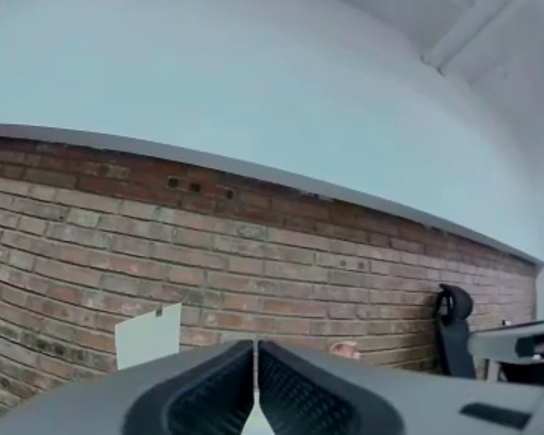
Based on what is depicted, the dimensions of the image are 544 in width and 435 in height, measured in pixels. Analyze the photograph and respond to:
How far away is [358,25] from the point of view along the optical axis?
1209 mm

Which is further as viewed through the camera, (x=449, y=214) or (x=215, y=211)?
(x=449, y=214)

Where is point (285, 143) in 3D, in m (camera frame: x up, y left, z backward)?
(0.239, -0.046, -0.714)

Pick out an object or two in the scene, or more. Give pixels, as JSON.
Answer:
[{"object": "pale sheet", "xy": [146, 338]}]

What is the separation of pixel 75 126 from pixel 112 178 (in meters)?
0.201

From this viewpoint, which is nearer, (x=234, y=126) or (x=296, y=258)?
(x=234, y=126)

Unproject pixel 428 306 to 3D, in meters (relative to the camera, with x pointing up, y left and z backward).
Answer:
(-0.397, -0.714, -0.891)

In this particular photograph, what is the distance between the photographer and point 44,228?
0.511 meters

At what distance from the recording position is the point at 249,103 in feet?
2.355

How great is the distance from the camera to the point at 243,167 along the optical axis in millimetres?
682

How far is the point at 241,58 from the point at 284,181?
52.3cm

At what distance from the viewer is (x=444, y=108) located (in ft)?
4.045

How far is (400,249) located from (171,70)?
1.138 m

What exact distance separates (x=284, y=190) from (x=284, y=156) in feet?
0.506

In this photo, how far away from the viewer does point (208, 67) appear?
0.715 meters

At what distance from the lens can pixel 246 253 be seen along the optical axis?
2.328 ft

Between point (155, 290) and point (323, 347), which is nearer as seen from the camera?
point (155, 290)

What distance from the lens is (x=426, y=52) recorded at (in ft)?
4.410
